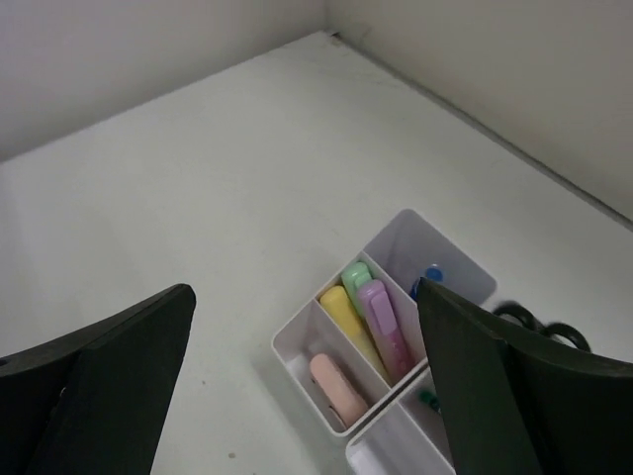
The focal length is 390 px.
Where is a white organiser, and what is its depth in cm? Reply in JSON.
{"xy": [401, 437], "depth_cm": 28.6}
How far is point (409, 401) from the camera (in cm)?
34.3
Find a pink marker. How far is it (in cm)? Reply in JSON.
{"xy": [372, 294], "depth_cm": 29.5}
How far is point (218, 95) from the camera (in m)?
0.629
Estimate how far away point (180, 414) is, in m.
0.351
